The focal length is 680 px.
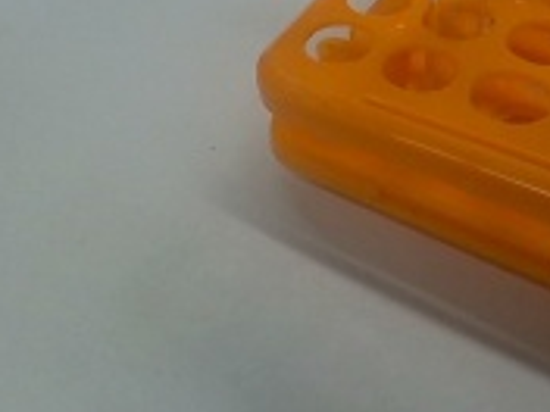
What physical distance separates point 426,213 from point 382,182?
13mm

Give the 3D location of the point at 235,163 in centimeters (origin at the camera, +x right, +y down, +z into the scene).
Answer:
(-1.3, -1.4, 22.2)

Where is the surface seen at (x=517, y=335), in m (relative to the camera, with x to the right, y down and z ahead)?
(0.058, 0.032, 0.179)

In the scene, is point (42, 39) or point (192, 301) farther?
point (42, 39)

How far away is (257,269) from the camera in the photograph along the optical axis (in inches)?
7.70

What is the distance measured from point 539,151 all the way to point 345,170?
0.168 ft

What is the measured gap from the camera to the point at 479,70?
170mm

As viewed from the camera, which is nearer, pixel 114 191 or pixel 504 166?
pixel 504 166

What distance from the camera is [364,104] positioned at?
0.168m

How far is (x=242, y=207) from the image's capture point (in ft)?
0.691

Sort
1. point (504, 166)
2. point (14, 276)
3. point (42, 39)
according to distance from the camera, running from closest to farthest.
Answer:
point (504, 166) → point (14, 276) → point (42, 39)

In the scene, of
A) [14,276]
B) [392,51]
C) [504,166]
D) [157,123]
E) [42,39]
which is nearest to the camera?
[504,166]

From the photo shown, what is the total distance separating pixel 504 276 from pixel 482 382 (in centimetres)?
3.1

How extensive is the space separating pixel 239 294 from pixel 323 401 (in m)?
0.037

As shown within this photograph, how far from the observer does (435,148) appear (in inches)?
6.34

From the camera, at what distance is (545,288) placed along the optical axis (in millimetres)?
185

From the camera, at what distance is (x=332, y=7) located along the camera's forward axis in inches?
7.53

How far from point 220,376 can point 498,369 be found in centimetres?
6.7

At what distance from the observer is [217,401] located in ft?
0.564

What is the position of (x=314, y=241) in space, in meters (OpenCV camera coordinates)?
(0.010, 0.010, 0.201)

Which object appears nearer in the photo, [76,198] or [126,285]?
[126,285]

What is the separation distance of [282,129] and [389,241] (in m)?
0.044

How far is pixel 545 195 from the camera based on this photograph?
0.499 feet
